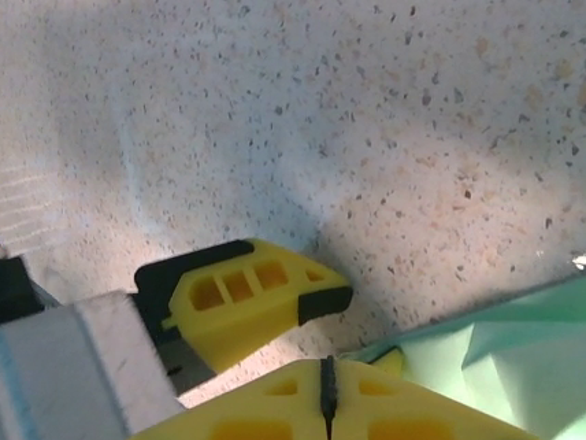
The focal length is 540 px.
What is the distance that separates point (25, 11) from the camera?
14.01 inches

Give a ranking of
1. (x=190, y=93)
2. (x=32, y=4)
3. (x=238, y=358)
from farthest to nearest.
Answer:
(x=32, y=4) > (x=190, y=93) > (x=238, y=358)

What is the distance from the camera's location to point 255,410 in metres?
0.073

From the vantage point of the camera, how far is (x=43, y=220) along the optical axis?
1.564 ft

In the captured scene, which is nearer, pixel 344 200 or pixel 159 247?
pixel 344 200

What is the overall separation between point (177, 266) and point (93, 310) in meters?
0.073

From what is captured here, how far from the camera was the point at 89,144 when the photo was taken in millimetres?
338

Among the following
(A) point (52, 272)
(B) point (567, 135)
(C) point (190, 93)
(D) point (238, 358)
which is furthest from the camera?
(A) point (52, 272)

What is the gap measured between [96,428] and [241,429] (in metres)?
0.026

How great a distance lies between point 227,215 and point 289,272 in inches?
2.63

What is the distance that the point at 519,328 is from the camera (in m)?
0.136

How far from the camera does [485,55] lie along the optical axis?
0.403 ft

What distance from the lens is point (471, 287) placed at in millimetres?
147

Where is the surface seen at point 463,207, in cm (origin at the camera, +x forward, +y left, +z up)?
(14.1, -4.6, 0.3)

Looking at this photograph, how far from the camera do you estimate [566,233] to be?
4.79 inches

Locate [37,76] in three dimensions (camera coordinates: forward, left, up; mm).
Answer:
(376, 177, 100)

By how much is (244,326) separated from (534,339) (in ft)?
0.277

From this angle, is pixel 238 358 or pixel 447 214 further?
pixel 238 358

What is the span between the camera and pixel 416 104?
0.142m

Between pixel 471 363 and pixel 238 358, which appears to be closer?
pixel 471 363

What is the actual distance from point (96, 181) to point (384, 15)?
0.257 meters

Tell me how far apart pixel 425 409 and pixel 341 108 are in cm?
11.0

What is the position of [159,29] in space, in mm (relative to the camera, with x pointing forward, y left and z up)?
(232, 58, 83)
